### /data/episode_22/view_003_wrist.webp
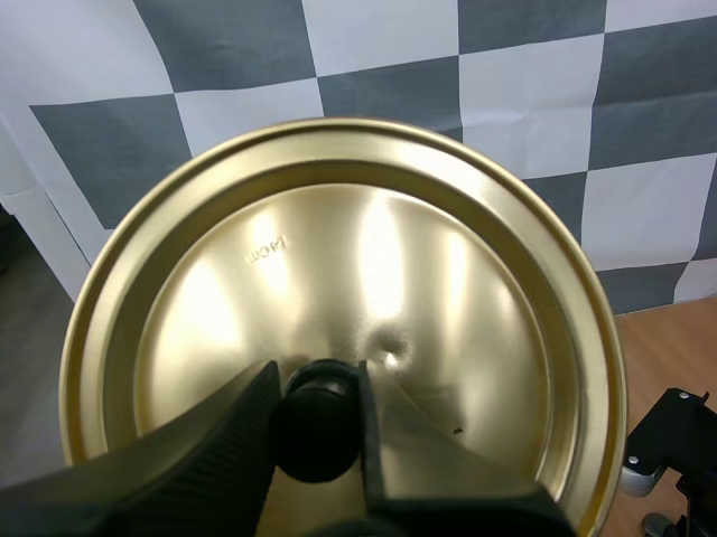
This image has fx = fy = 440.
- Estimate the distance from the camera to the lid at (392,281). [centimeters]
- ~14.7 centimetres.
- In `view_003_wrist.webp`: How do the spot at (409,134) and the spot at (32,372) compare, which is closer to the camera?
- The spot at (409,134).
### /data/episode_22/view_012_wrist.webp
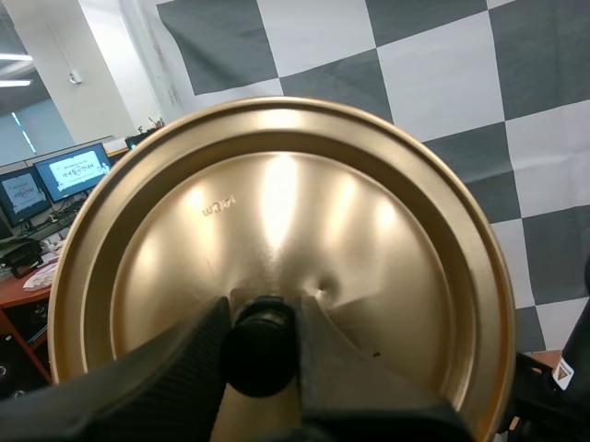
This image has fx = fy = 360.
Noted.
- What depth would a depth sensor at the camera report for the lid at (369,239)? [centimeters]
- ~14.4 centimetres.
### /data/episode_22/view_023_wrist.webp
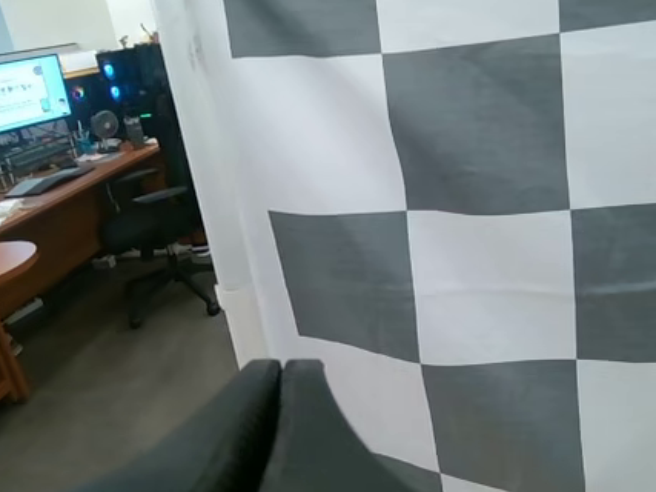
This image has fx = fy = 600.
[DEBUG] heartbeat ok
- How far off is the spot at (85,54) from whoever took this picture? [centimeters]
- ~370.7 centimetres.
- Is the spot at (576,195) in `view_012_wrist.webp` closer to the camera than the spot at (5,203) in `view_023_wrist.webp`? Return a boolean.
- True
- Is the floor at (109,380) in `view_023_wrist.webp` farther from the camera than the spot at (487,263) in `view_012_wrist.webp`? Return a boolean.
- True
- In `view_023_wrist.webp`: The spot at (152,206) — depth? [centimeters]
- ~314.6 centimetres.
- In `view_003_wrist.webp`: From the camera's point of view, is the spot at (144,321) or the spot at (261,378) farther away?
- The spot at (144,321).
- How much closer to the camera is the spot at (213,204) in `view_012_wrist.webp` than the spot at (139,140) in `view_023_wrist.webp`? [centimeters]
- 343.0 centimetres.
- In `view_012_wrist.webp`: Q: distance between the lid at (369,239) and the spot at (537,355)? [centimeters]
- ~62.8 centimetres.
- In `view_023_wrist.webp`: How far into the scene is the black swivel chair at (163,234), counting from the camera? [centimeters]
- ~309.2 centimetres.
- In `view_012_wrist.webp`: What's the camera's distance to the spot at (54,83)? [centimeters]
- ~370.9 centimetres.
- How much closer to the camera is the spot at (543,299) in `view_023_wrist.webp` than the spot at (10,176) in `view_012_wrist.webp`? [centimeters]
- 192.2 centimetres.
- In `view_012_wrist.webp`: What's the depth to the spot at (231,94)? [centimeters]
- ~59.7 centimetres.
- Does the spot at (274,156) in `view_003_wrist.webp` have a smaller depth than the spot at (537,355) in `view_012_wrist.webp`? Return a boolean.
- True
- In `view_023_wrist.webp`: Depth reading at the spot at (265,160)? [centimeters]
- ~63.7 centimetres.
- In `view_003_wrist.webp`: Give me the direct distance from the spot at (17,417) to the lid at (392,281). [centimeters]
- ~202.5 centimetres.
